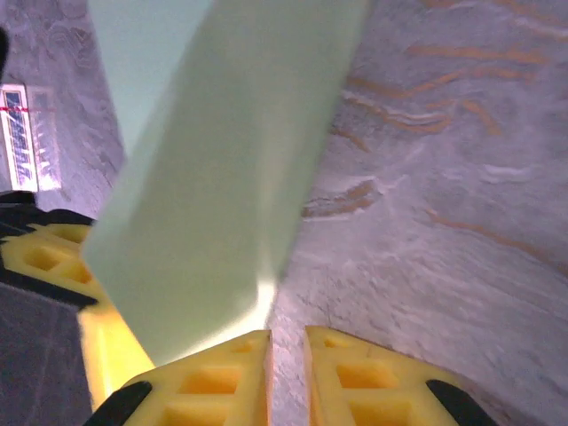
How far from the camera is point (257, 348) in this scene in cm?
7.8

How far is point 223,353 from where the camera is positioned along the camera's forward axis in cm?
7.6

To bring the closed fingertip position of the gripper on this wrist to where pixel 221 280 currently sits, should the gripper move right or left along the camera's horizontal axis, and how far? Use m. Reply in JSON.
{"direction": "left", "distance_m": 0.021}

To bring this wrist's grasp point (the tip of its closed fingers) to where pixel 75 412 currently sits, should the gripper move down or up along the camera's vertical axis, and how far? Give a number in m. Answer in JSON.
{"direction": "down", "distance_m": 0.019}

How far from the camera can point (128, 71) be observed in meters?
0.14

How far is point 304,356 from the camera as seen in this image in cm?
9.6

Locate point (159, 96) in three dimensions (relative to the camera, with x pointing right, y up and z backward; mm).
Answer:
(-48, 44, -130)

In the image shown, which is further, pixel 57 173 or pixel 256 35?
pixel 57 173

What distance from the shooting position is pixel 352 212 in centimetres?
8.2

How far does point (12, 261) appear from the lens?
3.67 inches

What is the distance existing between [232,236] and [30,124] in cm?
26.2

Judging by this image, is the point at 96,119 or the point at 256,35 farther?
the point at 96,119

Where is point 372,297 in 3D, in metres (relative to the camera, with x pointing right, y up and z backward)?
(0.021, -0.020, -0.083)

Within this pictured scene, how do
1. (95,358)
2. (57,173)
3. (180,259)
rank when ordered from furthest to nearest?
(57,173) > (180,259) > (95,358)

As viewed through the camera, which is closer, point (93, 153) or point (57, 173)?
point (93, 153)

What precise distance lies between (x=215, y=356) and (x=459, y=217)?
0.189 feet

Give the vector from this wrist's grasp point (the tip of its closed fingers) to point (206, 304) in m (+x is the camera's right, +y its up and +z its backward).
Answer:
(-0.026, 0.007, -0.015)

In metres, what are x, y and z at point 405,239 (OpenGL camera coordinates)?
(0.026, -0.006, -0.074)

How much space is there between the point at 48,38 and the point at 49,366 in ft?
0.67

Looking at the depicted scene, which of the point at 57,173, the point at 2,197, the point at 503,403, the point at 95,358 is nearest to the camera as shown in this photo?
the point at 503,403

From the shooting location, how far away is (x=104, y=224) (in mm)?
134

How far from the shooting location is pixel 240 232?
4.08 inches

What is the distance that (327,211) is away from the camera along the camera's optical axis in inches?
3.42

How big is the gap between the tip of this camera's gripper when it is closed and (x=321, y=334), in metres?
0.01

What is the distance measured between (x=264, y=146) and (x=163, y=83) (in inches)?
2.25

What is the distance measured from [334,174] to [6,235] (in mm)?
103
